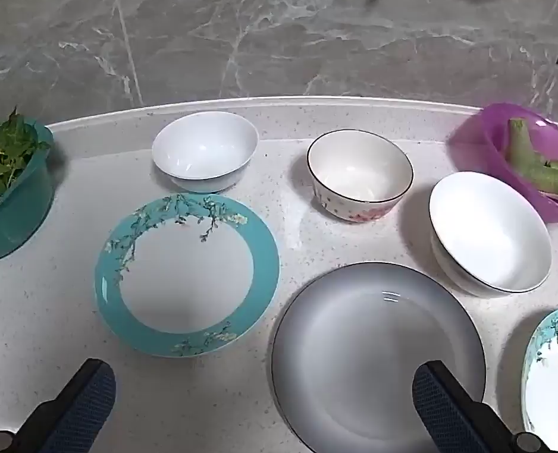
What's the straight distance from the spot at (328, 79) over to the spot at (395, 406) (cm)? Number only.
43.0

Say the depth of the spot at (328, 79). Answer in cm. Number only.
50.2

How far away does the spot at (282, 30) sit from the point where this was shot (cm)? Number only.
44.4

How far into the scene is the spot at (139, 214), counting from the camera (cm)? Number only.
44.0

